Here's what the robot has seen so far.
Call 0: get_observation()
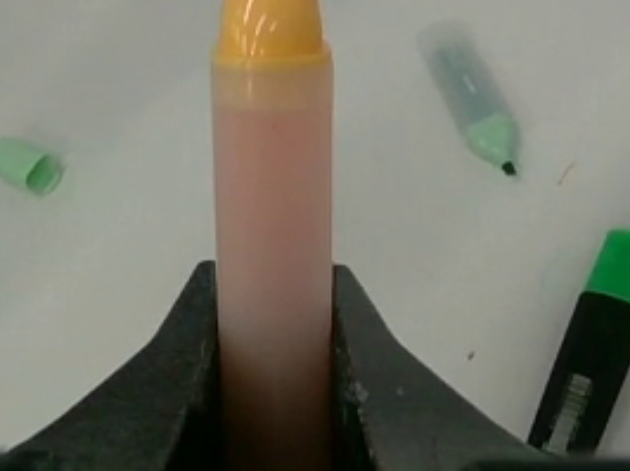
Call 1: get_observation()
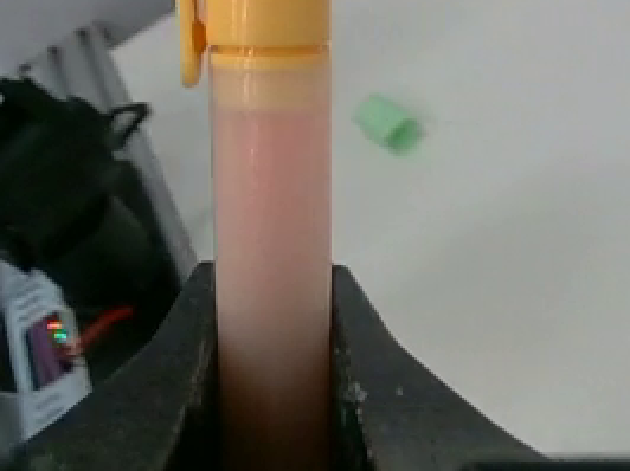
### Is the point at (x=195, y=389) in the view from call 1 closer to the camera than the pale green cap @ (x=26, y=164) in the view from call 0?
yes

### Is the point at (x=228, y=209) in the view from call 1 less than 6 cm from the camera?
no

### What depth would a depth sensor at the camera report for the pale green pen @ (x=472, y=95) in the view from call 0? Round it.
roughly 45 cm

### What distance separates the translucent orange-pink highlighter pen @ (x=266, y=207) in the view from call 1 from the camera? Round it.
roughly 10 cm

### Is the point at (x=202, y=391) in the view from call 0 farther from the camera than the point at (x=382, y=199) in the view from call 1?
no

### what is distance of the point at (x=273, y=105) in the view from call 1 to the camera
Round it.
roughly 10 cm

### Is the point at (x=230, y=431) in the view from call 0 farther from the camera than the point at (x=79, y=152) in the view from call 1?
no

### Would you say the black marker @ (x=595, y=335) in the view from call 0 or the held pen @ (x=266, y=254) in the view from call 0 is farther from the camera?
the black marker

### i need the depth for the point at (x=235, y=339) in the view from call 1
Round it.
roughly 11 cm

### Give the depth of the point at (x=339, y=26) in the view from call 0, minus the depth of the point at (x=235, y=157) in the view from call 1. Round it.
41 cm

